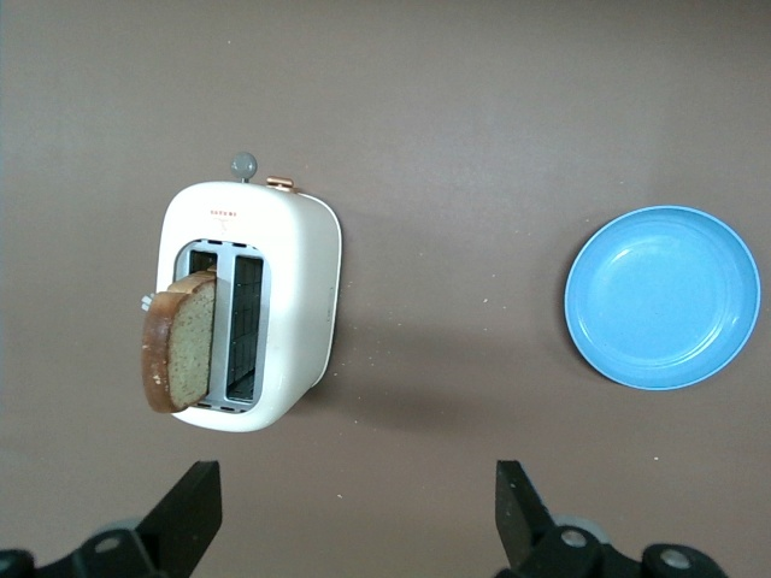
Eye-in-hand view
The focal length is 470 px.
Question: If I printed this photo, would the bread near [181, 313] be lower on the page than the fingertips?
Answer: nope

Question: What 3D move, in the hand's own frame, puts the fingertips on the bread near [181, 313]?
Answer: left: 14.6 cm, up: 3.1 cm and forward: 18.8 cm

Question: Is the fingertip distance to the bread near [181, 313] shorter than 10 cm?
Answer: nope

